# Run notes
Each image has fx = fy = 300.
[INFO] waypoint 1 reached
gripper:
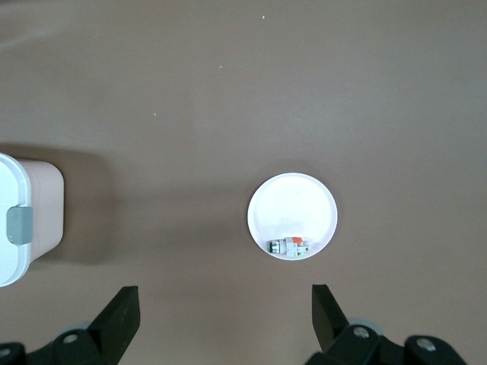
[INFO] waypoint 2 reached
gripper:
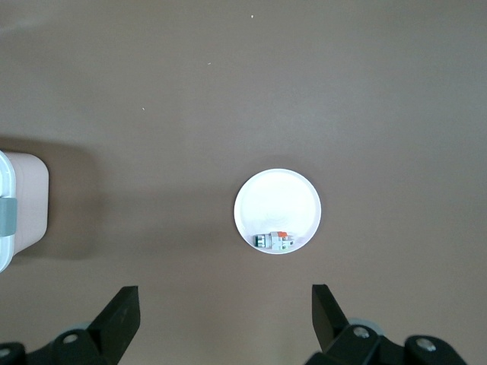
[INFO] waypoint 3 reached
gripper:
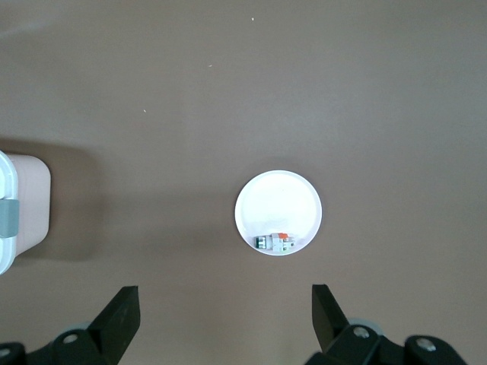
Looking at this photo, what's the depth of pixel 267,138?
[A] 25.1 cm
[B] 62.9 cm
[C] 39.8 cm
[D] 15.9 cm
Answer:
B
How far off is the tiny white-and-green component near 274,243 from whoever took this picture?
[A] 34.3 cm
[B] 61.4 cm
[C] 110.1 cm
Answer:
B
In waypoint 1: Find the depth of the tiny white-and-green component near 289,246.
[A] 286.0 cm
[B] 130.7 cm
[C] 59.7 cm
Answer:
C
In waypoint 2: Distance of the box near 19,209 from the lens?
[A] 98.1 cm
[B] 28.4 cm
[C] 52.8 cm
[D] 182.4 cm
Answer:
C
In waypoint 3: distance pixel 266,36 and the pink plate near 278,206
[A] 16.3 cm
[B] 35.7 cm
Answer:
B
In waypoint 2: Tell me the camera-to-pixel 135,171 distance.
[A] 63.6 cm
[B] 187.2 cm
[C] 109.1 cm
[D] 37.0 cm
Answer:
A
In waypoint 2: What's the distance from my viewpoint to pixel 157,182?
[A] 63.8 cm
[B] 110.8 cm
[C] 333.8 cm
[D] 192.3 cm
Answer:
A
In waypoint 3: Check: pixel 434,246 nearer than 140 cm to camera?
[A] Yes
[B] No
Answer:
A
